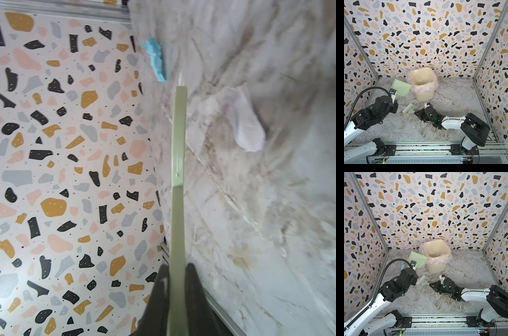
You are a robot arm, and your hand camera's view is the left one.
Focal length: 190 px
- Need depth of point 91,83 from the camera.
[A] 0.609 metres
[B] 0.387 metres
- [A] 0.609 metres
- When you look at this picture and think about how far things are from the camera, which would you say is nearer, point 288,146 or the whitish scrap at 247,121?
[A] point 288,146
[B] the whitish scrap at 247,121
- [A] point 288,146
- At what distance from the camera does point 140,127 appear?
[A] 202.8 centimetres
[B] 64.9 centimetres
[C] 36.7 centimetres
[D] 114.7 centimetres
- [B] 64.9 centimetres
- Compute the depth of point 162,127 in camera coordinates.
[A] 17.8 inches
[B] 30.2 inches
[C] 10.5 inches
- [A] 17.8 inches
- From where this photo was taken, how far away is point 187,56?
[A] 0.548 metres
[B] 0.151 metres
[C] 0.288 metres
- [C] 0.288 metres
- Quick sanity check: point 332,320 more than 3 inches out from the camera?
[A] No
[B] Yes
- [B] Yes
